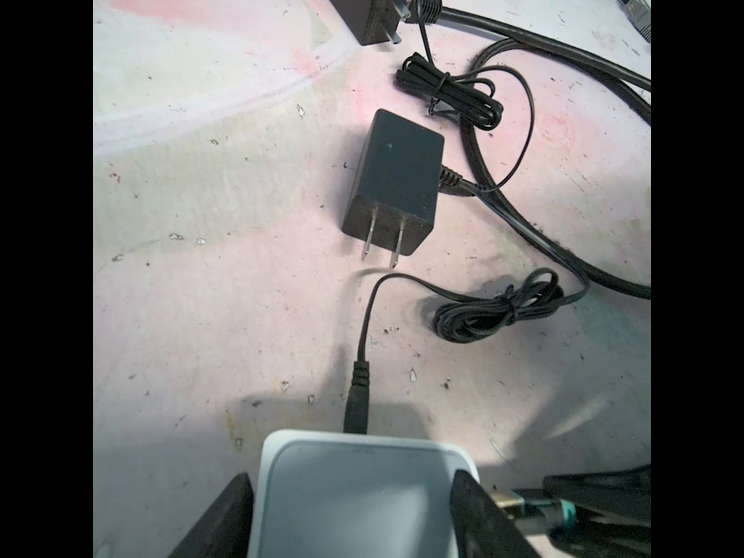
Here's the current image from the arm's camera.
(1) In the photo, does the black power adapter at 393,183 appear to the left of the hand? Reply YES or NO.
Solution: NO
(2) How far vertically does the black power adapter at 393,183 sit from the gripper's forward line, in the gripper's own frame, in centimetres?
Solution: up 7.2 cm
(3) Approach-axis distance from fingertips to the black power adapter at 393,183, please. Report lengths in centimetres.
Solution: 7.3 cm
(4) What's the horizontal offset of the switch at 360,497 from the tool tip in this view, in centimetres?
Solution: right 0.4 cm
